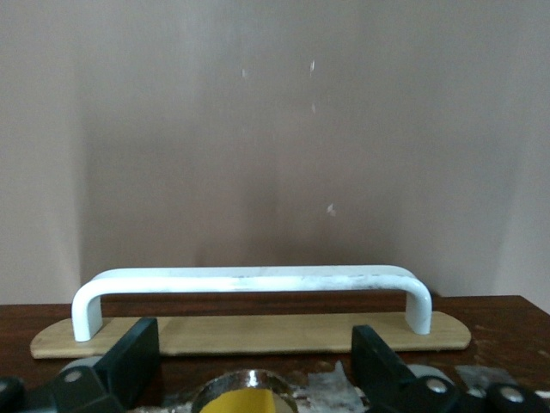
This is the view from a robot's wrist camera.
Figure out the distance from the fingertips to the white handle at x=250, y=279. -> 1 in
